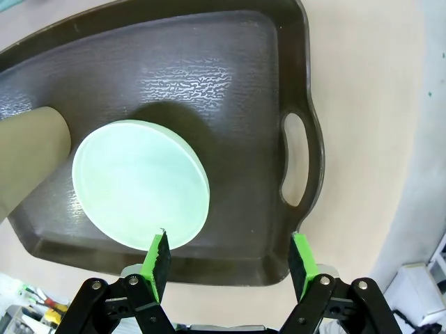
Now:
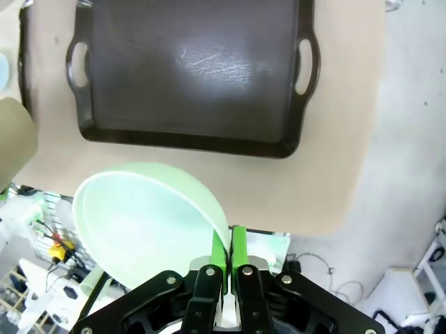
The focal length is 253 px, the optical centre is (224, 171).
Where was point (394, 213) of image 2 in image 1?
[404, 213]
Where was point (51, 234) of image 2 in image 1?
[43, 301]
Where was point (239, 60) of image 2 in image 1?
hidden
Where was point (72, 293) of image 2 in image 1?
out of view
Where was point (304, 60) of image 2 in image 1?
[294, 145]
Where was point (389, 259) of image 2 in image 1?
[401, 258]
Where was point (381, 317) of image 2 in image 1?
[398, 317]
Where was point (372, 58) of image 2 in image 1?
[405, 123]
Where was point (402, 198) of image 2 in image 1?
[411, 197]
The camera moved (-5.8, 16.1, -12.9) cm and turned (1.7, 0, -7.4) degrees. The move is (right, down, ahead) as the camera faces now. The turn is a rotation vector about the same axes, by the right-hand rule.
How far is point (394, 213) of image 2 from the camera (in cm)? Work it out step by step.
Match in image 1: (404, 213)
Lens distortion: too large to triangulate
Depth by eye ≈ 139.2 cm
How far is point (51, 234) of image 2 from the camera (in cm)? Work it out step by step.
Match in image 1: (43, 301)
Lens distortion: too large to triangulate
Depth by eye ≈ 76.2 cm
